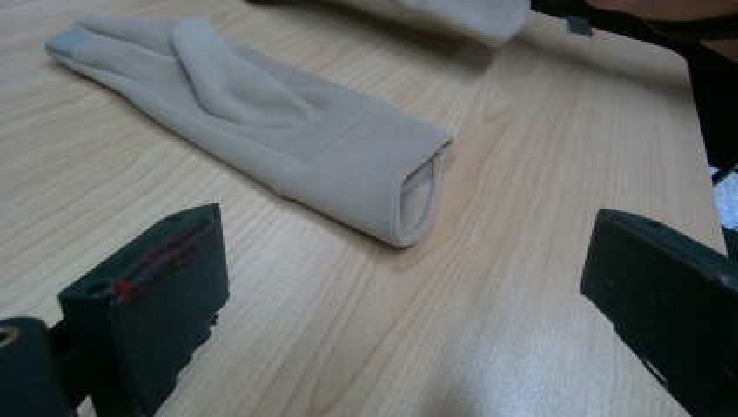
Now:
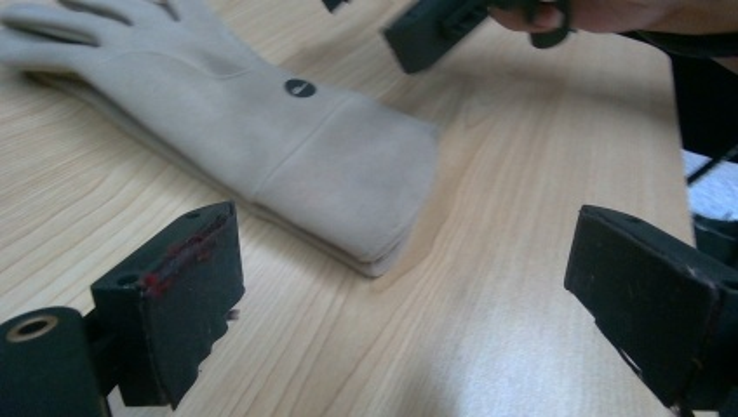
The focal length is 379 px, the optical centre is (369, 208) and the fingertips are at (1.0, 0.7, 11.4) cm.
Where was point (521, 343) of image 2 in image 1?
[548, 323]
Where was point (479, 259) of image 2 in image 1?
[503, 242]
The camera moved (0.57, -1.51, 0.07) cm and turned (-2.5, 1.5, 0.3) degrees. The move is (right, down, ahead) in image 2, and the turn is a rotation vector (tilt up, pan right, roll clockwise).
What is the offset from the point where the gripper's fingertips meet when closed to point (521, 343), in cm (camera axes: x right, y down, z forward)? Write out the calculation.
Match in image 1: (548, 323)
Lens distortion: small
Corrected for the turn = (548, 323) rotated by (2.5, -1.5, -0.3) degrees = (534, 303)
Parallax in y = 303 - 343 = -40 px
Pixels from centre = 303 - 208 = 95 px
Depth = (focal length × move down - pixels from centre × move ahead) / parallax = (379 × (-1.51) - 95 × 0.07) / (-40) = (-572.29 - 6.65) / (-40) = -578.94 / (-40) = 14.5 cm
Right of the camera = (x - centre x) × depth / focal length = (521 - 369) × 14.5 / 379 = 5.8 cm
Down from the camera = (y - centre y) × depth / focal length = (343 - 208) × 14.5 / 379 = 5.2 cm
From the fingertips = (right, down, depth) - fingertips = (5.8, 5.2, 14.5) - (1.0, 0.7, 11.4) = (4.8, 4.5, 3.1) cm
Would the fingertips close on that exact spot? no
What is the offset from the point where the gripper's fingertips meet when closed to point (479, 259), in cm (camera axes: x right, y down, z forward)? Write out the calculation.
Match in image 1: (503, 242)
Lens distortion: small
Corrected for the turn = (503, 242) rotated by (2.5, -1.5, -0.3) degrees = (492, 224)
Parallax in y = 224 - 259 = -35 px
Pixels from centre = 224 - 208 = 16 px
Depth = (focal length × move down - pixels from centre × move ahead) / parallax = (379 × (-1.51) - 16 × 0.07) / (-35) = (-572.29 - 1.12) / (-35) = -573.41 / (-35) = 16.4 cm
Right of the camera = (x - centre x) × depth / focal length = (479 - 369) × 16.4 / 379 = 4.8 cm
Down from the camera = (y - centre y) × depth / focal length = (259 - 208) × 16.4 / 379 = 2.2 cm
From the fingertips = (right, down, depth) - fingertips = (4.8, 2.2, 16.4) - (1.0, 0.7, 11.4) = (3.8, 1.5, 5.0) cm
Would the fingertips close on that exact spot? no
